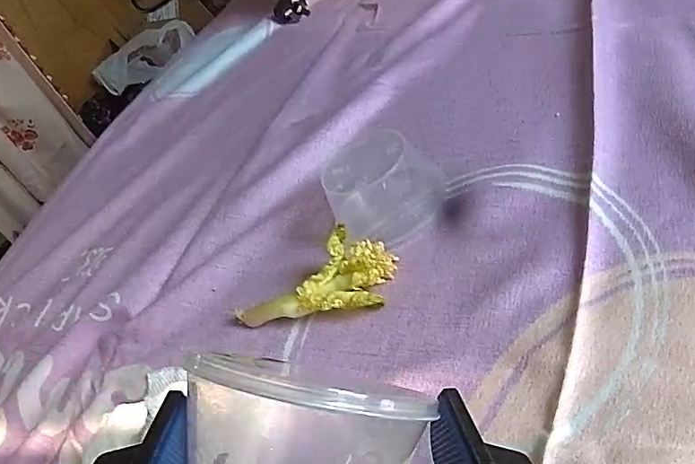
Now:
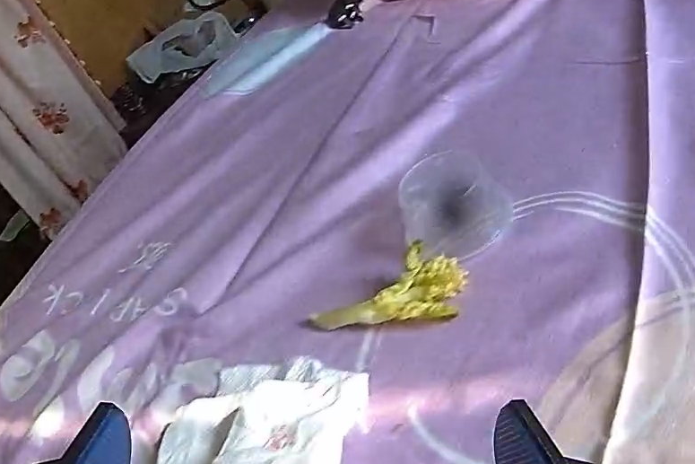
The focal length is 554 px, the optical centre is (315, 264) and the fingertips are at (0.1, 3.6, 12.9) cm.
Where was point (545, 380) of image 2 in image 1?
[479, 369]
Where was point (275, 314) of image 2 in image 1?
[205, 313]
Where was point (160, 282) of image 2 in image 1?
[98, 288]
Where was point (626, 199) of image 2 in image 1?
[570, 169]
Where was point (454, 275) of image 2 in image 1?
[380, 261]
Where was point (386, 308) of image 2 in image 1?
[309, 299]
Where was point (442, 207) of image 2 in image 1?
[368, 190]
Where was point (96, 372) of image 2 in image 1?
[35, 382]
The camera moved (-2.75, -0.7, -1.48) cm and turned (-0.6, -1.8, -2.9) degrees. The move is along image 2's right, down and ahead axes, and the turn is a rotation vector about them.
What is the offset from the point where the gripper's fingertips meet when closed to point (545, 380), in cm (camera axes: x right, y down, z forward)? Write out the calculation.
In image 1: (479, 369)
Lens distortion: too large to triangulate
Depth by eye ≈ 19.2 cm
Right of the camera ≈ 8.7 cm
Down from the camera ≈ 4.3 cm
Offset = (right, down, depth) - fingertips = (8.7, 4.3, 19.2) - (0.1, 3.6, 12.9) = (8.6, 0.7, 6.3) cm
Between the fingers? no
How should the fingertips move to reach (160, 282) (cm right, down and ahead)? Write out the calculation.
In image 1: (98, 288)
Lens distortion: too large to triangulate
Depth by eye ≈ 37.2 cm
Right of the camera ≈ -10.7 cm
Down from the camera ≈ 1.2 cm
Offset = (right, down, depth) - fingertips = (-10.7, 1.2, 37.2) - (0.1, 3.6, 12.9) = (-10.8, -2.4, 24.3) cm
Between the fingers? no
